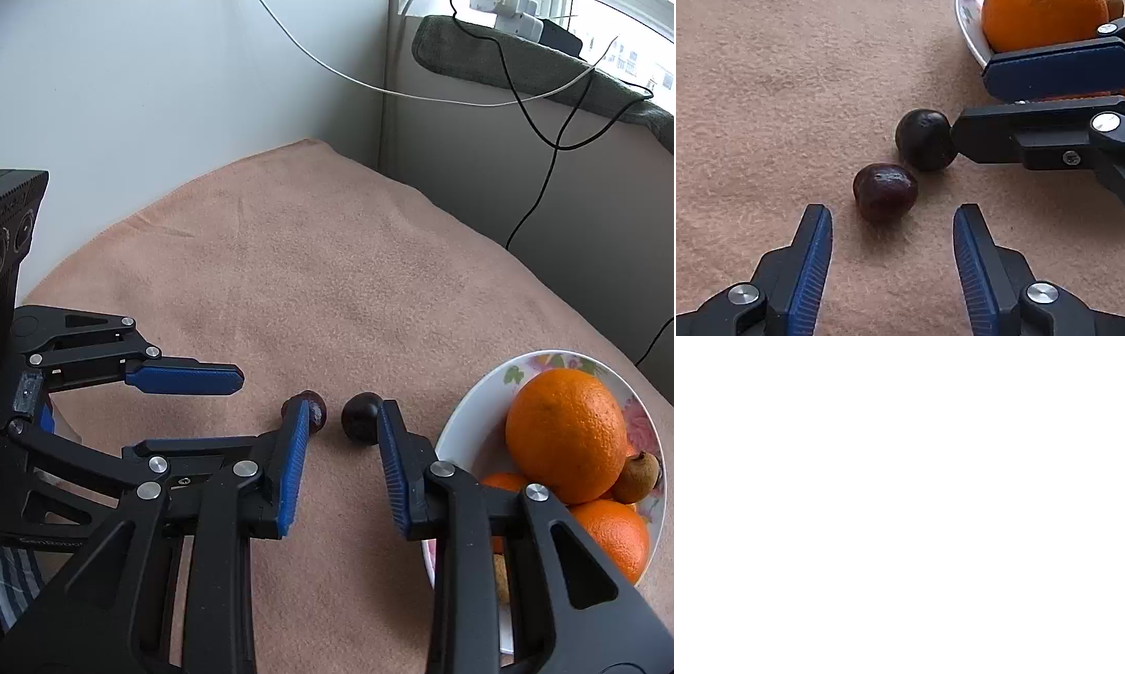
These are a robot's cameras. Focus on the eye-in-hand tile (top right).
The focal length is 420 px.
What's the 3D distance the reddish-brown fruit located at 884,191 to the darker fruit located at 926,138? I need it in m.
0.032 m
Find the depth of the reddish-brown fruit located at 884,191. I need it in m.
0.150 m
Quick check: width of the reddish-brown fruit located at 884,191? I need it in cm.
2.4 cm
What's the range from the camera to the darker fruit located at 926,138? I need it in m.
0.170 m
